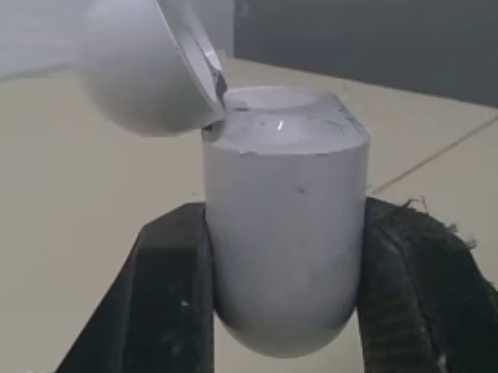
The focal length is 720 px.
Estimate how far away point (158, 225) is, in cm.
8.6
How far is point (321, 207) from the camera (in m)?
0.081
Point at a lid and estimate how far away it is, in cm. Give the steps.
Position in the image: (151, 48)
Opposite edges: (88, 93), (204, 29)
Apparent size = √((204 − 88)² + (93 − 29)²) = 132 px
True size ≈ 1.7 cm
Depth = focal length × true size ÷ apparent size = 720 × 1.7 ÷ 132 = 9.3 cm
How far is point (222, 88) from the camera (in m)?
0.091
